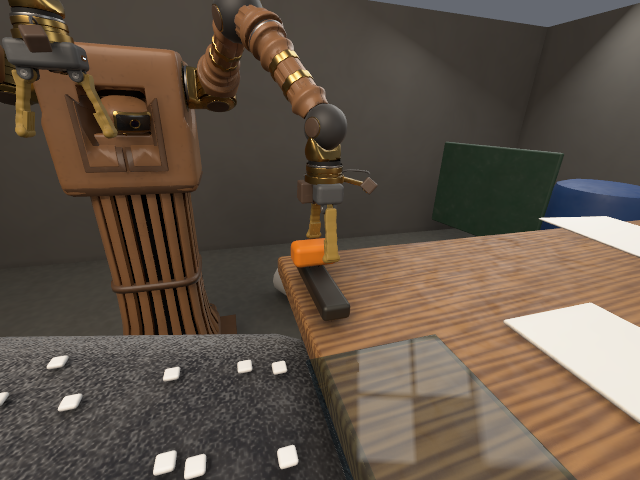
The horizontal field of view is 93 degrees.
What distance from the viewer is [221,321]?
1405 mm

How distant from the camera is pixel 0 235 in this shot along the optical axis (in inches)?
78.80

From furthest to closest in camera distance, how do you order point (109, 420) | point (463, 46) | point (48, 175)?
1. point (463, 46)
2. point (48, 175)
3. point (109, 420)

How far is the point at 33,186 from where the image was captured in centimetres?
195.6

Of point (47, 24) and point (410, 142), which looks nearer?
point (47, 24)

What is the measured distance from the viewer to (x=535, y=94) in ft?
9.002

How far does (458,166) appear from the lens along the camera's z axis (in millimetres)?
1958

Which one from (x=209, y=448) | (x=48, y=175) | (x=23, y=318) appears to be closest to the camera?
(x=209, y=448)

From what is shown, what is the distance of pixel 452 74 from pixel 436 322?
2.643 meters

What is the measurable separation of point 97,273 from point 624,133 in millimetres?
3832

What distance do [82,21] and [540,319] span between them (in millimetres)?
2549

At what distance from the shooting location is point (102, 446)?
1.177 feet

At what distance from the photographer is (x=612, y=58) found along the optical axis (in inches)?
86.18

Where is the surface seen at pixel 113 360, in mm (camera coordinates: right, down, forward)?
(-331, 193, 483)

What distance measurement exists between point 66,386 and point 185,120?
0.631 m

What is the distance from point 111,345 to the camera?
0.532 metres

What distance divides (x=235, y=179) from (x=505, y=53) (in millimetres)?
2511

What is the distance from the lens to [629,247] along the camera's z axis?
871 millimetres

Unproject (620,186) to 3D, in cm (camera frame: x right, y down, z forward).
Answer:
(166.5, -29.6, 166.9)

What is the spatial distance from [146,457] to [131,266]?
709 millimetres

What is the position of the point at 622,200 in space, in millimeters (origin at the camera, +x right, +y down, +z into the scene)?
(1525, -199, 1520)

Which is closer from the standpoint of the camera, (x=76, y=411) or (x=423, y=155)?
(x=76, y=411)

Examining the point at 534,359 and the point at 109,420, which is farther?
the point at 534,359
